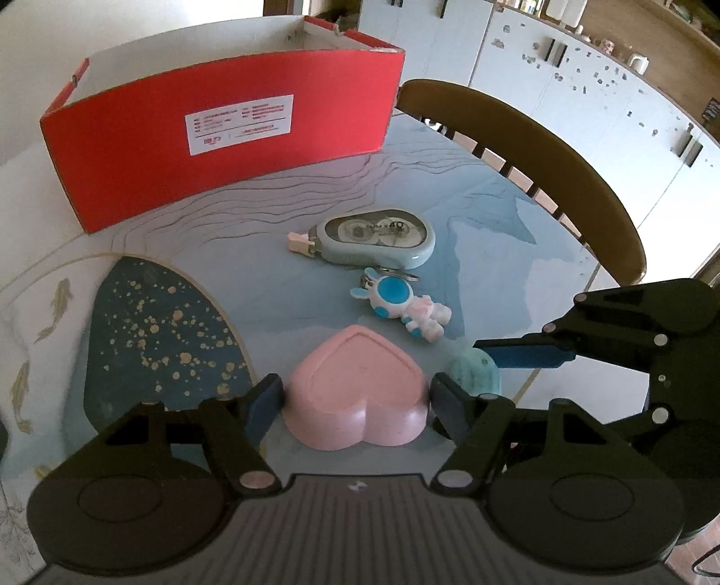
### For this photo, is the pale blue correction tape dispenser or the pink heart-shaped box at (356, 383) closer to the camera?
The pink heart-shaped box.

### How wide does the pink heart-shaped box at (356, 383) measure?
2.5 inches.

### Depth reading at the tabletop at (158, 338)?
6.7 inches.

### Tell me how far into the scene the blue-and-white bunny astronaut keychain sits, measured from the camera.
7.4 inches.

### Tell which is farther away: the wooden chair or the open red cardboard box at (225, 135).
The wooden chair.

